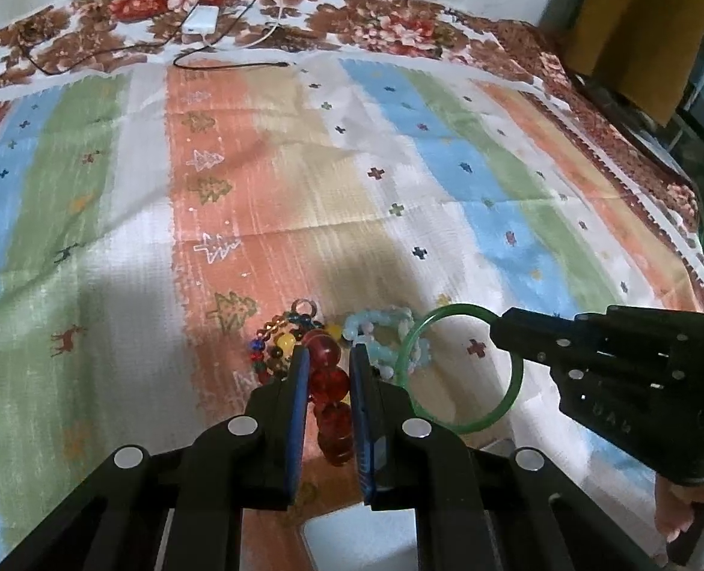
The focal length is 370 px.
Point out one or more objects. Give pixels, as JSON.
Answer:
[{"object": "red bead bracelet", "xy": [329, 394]}]

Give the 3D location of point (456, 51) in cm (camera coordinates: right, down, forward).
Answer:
(28.3, -60.3, 79.5)

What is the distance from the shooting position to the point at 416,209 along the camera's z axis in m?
0.398

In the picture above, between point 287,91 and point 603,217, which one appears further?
point 603,217

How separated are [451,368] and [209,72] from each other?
53.0 cm

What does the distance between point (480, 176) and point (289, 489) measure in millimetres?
488

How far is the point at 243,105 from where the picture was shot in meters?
0.446

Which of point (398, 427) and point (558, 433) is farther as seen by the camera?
point (558, 433)

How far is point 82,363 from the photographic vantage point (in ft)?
0.722

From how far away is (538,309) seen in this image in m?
0.366

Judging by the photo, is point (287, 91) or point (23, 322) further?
point (287, 91)

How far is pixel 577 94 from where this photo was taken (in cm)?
89.2

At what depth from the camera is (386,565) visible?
0.198 meters

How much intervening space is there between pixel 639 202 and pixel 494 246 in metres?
0.570

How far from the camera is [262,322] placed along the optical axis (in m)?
0.286

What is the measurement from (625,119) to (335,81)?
3.400 feet

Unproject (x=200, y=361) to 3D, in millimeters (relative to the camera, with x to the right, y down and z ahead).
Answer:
(-111, 58, 253)

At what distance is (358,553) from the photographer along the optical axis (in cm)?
19.9
